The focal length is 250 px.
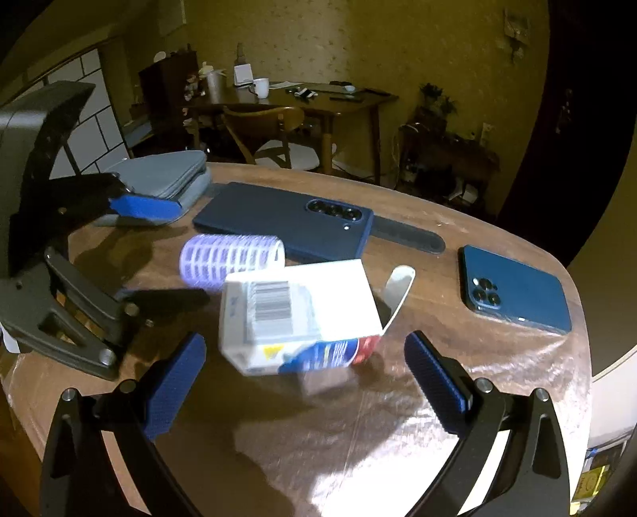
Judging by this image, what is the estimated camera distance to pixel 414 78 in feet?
3.339

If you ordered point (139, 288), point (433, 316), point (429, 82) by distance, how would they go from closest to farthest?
point (433, 316) < point (139, 288) < point (429, 82)

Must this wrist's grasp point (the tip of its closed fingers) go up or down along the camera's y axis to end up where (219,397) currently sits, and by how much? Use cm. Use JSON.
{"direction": "down", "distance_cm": 4.0}

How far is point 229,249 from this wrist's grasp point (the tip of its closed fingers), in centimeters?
7.5

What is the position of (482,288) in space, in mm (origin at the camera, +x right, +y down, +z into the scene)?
(138, 15, 157)

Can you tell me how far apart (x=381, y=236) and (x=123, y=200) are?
0.672ft

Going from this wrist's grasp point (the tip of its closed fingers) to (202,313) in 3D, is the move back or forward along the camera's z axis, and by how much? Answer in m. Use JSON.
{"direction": "forward", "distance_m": 0.032}

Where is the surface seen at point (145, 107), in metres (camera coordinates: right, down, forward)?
(-2.091, -2.091, 2.156)

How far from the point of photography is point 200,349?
0.098 m

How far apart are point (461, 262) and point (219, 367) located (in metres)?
0.205

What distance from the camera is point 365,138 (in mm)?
1485

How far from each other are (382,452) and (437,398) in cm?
5.8

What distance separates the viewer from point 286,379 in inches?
5.24

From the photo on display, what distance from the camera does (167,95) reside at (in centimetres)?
180.9

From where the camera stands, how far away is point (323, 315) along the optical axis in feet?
0.363

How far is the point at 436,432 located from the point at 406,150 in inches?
56.65

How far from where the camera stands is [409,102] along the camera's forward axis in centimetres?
114.1

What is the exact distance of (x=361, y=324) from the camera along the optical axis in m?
0.107

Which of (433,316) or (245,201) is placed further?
(245,201)

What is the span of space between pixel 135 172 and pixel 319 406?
0.327 metres

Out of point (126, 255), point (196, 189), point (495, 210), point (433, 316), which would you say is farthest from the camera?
point (495, 210)

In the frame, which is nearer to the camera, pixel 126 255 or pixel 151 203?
pixel 151 203

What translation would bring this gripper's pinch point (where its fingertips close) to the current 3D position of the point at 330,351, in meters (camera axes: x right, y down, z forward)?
(0.010, 0.004, -0.016)

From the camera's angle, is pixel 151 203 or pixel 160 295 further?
pixel 151 203

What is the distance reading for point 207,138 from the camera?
6.248ft

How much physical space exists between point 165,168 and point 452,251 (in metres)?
0.313

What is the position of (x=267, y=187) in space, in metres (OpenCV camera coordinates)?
(-0.039, -0.080, 0.231)
